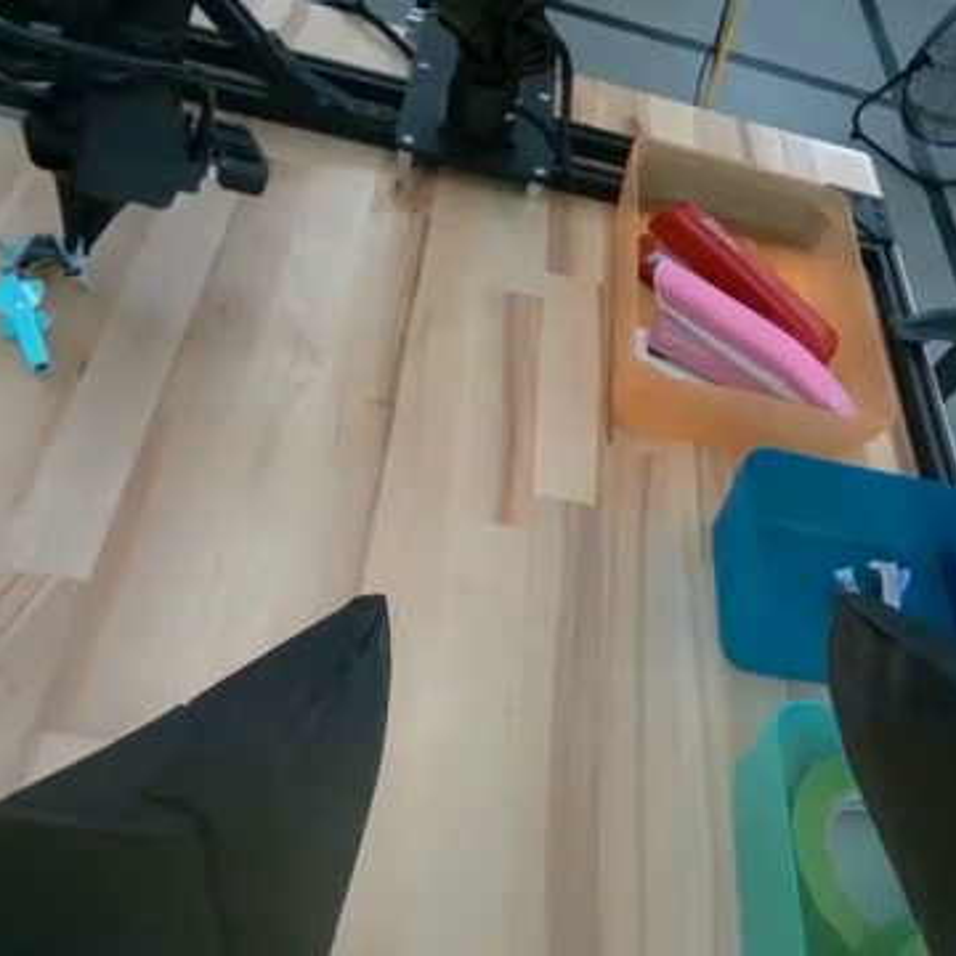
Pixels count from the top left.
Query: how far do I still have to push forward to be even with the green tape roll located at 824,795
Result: 27 cm.
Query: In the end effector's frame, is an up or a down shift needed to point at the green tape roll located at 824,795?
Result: Down.
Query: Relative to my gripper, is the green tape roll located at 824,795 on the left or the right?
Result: Right.
